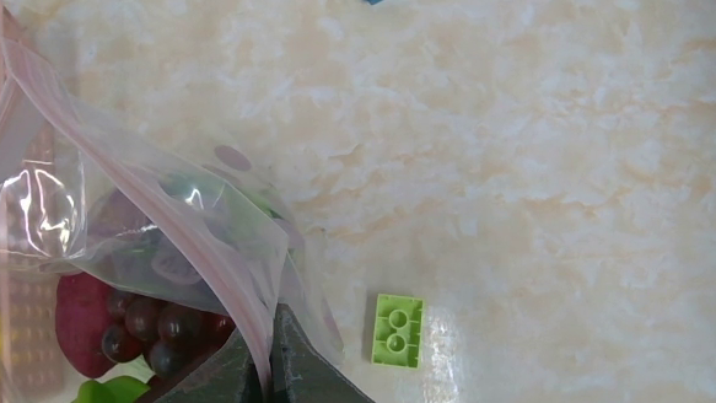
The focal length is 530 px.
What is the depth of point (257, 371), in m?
0.10
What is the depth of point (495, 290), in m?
0.38
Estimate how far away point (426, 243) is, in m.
0.39
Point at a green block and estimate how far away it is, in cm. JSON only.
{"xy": [400, 310], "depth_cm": 36.0}
